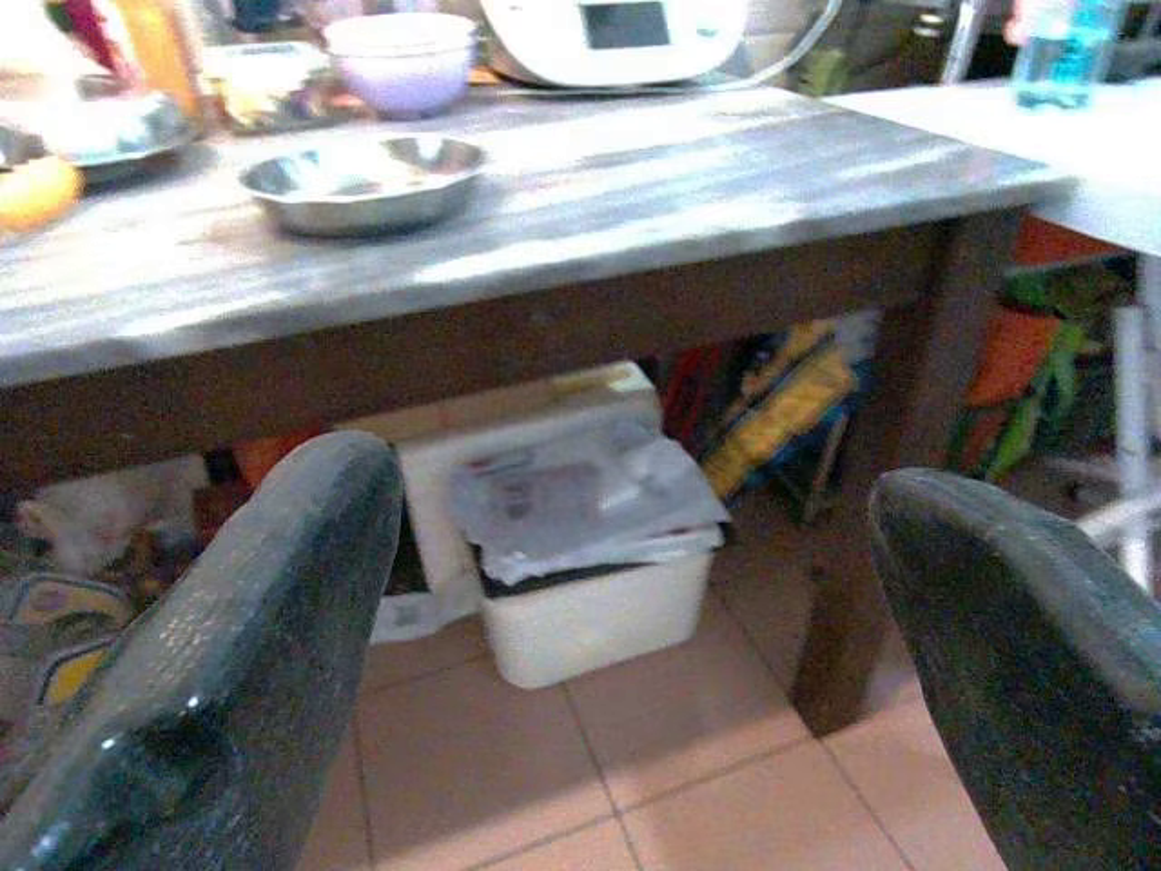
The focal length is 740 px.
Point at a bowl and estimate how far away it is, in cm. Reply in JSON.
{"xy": [405, 62], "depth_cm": 66.4}
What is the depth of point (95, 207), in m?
0.506
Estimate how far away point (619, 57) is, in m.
0.751
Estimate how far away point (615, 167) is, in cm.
54.5
